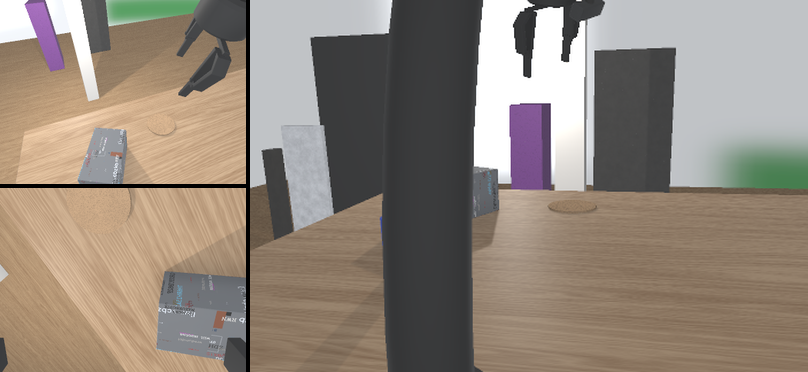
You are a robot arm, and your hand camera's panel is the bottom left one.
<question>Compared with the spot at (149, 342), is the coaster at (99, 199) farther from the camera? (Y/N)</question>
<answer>N</answer>
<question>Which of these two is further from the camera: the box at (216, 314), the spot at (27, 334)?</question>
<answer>The spot at (27, 334)</answer>
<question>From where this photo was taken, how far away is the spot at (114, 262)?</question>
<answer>42.5 centimetres</answer>
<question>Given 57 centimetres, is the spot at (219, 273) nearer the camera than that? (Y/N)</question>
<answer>Y</answer>
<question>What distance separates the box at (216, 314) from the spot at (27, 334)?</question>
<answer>205.5 centimetres</answer>
